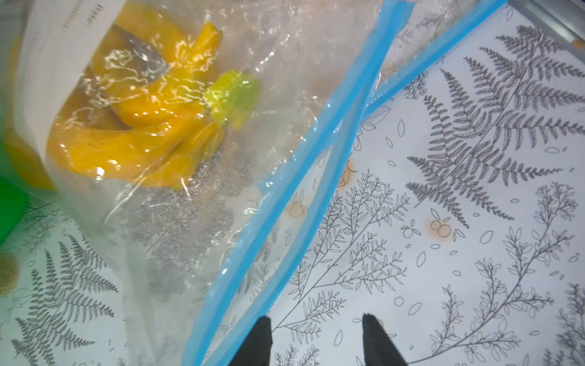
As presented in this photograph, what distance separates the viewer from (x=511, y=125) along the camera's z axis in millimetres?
157

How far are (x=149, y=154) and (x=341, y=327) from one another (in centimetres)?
18.1

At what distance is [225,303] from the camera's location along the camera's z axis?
0.20 metres

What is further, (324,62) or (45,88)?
(324,62)

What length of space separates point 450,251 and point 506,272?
3.5 cm

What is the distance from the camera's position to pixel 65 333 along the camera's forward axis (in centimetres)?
23.5

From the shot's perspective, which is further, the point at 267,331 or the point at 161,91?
the point at 161,91

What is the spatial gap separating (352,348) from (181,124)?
0.20 metres

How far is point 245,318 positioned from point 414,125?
0.19 m

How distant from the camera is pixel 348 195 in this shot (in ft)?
0.59

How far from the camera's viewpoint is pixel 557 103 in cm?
15.1

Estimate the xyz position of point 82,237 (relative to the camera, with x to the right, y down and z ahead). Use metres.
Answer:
(-0.201, 0.050, 0.246)

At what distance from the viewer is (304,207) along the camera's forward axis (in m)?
0.19

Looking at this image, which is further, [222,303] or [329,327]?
[222,303]

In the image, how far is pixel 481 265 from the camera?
0.15 meters

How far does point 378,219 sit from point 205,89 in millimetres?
162

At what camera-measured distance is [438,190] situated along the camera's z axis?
164 millimetres

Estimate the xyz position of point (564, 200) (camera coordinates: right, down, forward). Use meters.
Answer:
(0.180, 0.011, 0.141)

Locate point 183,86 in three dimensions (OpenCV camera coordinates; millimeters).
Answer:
(-79, -66, 186)

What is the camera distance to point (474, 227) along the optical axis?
15.4cm

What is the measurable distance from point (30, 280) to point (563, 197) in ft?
1.51
